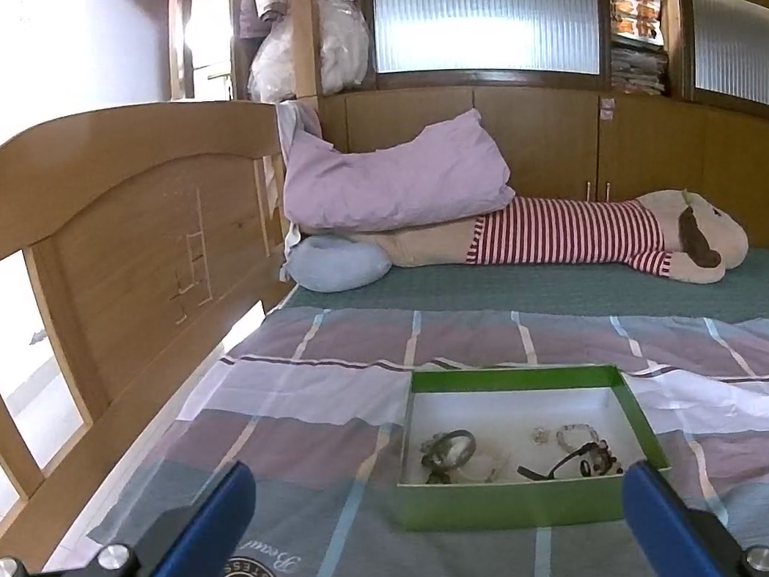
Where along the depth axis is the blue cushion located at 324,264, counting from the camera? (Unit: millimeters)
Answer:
About 992 millimeters.
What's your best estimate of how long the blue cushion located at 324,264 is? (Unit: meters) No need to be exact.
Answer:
It measures roughly 0.25 meters.
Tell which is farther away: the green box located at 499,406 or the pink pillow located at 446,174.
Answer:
That's the pink pillow.
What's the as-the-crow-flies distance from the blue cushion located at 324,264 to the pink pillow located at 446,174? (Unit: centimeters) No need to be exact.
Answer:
Around 35 centimeters.
